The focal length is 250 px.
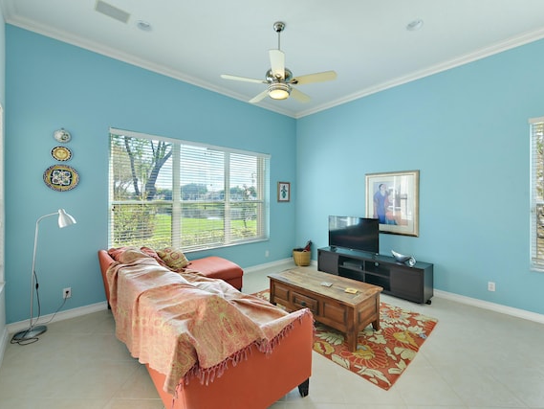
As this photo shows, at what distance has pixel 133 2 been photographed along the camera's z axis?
246 cm

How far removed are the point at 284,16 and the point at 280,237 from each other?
373cm

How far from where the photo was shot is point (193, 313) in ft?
4.44

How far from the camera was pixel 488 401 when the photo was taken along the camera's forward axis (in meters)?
1.70

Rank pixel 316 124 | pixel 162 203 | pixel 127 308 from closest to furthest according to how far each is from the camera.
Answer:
pixel 127 308 → pixel 162 203 → pixel 316 124

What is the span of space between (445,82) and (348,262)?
294 cm

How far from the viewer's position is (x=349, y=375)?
1.98 meters

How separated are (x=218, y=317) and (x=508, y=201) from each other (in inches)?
141

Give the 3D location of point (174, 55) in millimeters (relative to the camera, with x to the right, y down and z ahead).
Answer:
(-1260, -1937, 3327)

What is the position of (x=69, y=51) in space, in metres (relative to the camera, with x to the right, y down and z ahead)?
(-2.32, -1.75, 2.97)

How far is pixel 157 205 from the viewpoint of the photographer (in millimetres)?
3698

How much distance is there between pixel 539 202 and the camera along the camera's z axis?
2.79 metres

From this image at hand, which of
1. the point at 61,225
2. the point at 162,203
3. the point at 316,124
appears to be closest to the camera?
the point at 61,225

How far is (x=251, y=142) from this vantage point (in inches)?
187

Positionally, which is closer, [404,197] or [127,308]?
[127,308]

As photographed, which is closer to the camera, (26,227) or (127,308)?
(127,308)

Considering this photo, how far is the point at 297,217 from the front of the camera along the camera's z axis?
5528 mm

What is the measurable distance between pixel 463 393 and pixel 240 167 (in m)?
4.06

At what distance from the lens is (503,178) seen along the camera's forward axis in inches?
118

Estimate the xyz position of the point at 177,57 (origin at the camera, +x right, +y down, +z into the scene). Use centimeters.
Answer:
(-125, -194, 339)

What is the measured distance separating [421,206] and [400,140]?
108 cm

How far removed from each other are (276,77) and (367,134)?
2.44 metres
